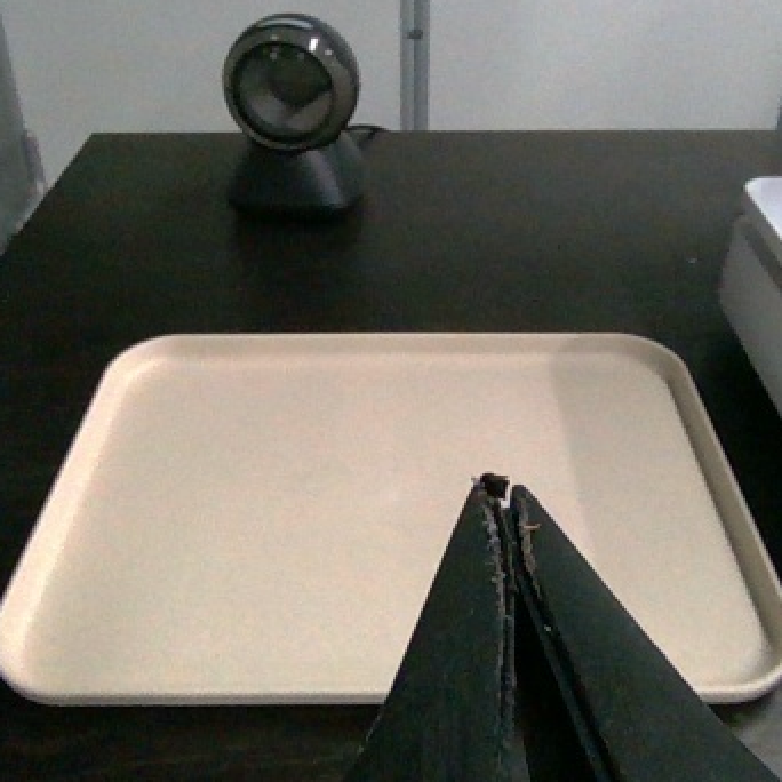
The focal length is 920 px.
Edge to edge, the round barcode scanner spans 3.1 inches.
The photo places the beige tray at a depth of 15.5 inches.
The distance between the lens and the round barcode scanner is 23.8 inches.
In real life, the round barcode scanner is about 5.2 inches long.
